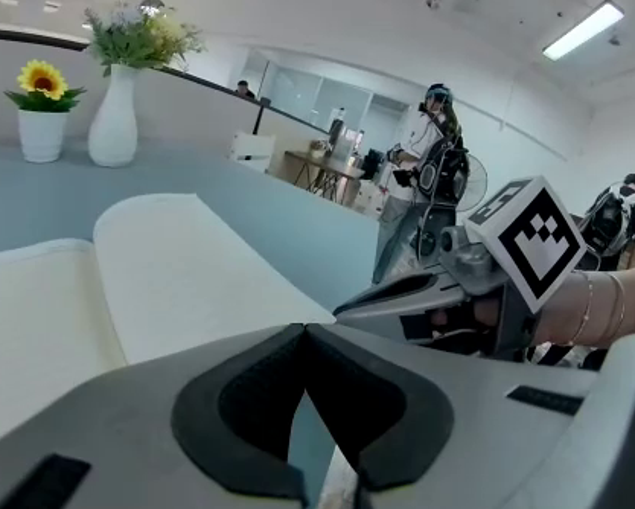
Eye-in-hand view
Q1. Point to a white vase, then give the depth in m.
A1. <114, 121>, 0.29 metres

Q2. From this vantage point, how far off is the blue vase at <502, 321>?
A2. No blue vase visible.

Q3. Depth of point <250, 75> from the viewer?
A3. Approximately 3.29 metres.

